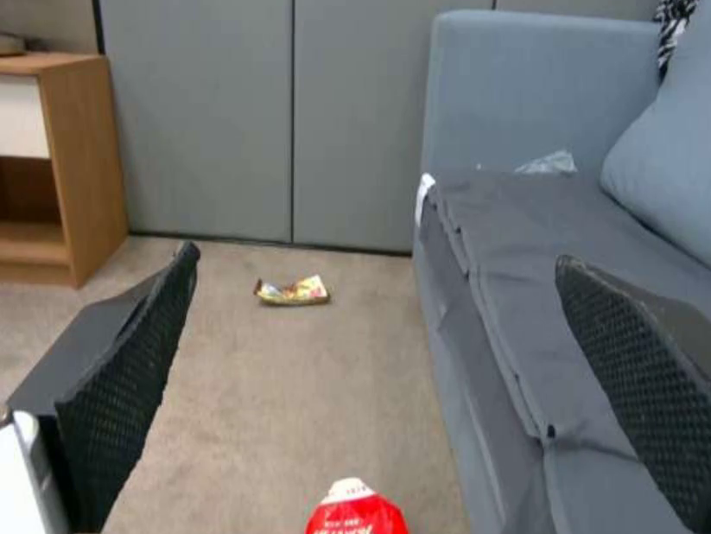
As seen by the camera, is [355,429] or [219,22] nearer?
[355,429]

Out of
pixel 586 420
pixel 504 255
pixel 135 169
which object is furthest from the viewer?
pixel 135 169

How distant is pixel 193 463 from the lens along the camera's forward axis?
2.303 ft

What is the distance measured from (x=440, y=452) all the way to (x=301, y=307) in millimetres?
491

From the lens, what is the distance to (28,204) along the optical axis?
134.1 centimetres

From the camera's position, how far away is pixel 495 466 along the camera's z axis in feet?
1.377

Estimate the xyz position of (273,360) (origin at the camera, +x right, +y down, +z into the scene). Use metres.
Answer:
(-0.183, 0.158, 0.926)

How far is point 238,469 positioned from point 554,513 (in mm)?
529

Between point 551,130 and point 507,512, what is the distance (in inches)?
35.36

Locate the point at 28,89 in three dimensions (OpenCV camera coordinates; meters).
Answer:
(-0.759, -0.309, 0.951)

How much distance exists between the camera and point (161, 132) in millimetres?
1301

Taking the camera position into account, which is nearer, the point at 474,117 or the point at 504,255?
the point at 504,255

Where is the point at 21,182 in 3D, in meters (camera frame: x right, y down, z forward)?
(-1.084, -0.205, 1.325)

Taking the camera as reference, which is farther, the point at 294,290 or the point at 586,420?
the point at 294,290

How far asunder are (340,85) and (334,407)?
74.6 cm

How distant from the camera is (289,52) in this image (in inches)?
48.41

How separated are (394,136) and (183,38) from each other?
0.658 meters

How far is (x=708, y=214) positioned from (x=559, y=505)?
1.852 feet

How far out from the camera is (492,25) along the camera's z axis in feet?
3.421

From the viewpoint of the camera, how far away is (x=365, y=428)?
792 millimetres

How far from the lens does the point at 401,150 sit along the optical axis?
130.9 centimetres

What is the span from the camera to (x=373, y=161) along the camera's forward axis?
4.330 feet

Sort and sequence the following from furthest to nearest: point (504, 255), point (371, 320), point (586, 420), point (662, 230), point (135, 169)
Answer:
point (135, 169), point (371, 320), point (662, 230), point (504, 255), point (586, 420)
